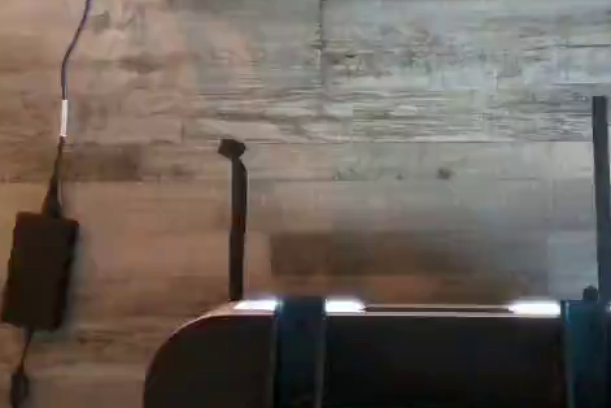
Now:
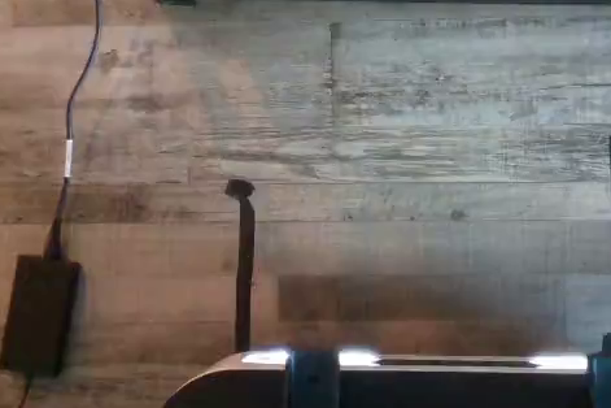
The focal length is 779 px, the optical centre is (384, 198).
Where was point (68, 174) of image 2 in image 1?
[63, 134]
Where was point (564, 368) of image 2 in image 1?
[538, 313]
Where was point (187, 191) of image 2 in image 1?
[180, 151]
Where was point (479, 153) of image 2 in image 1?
[465, 114]
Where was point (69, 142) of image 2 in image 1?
[64, 102]
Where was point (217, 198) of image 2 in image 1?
[209, 157]
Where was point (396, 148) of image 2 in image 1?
[385, 109]
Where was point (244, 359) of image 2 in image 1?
[235, 306]
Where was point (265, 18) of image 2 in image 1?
out of view
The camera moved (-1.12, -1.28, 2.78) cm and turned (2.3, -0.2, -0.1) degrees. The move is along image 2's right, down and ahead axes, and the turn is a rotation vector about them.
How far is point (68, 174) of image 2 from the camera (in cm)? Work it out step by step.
In image 1: (63, 134)
Lens distortion: small
With the camera's turn undone = (63, 134) rotated by (-2.3, 0.2, 0.1) degrees = (67, 165)
Shift in y = 165 - 174 = -9 px, too small to triangulate
Depth ≈ 98.0 cm
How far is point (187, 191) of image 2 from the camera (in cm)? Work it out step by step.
In image 1: (180, 151)
Lens distortion: small
With the camera's turn undone = (180, 151) rotated by (-2.3, 0.2, 0.1) degrees = (183, 182)
Shift in y = 182 - 191 = -9 px, too small to triangulate
Depth ≈ 97.2 cm
